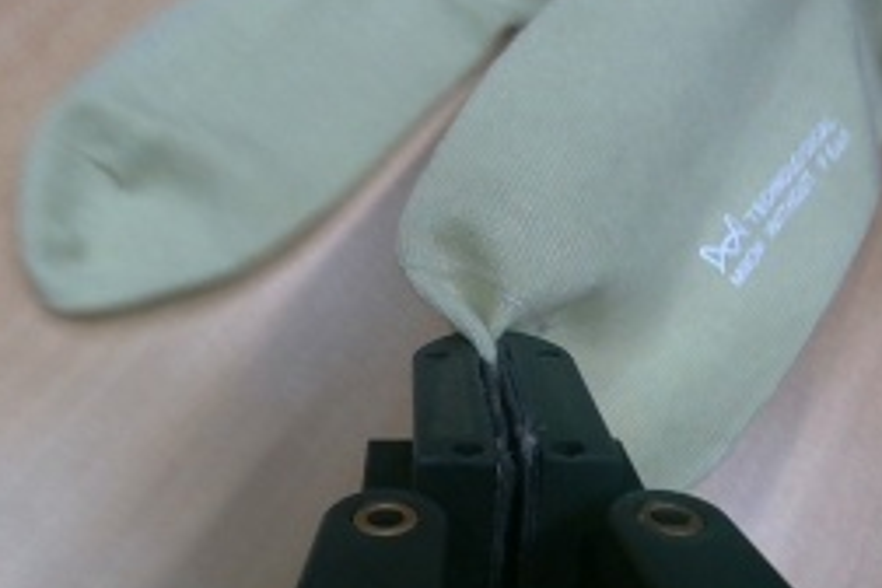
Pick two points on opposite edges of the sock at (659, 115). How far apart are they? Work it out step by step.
True span ≈ 7.6 cm
Edges: (530, 29), (856, 246)
Apparent span = √((856 - 530)² + (246 - 29)²) = 392 px
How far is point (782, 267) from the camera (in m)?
0.138
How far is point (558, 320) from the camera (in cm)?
11.3
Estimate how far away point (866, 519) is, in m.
0.172
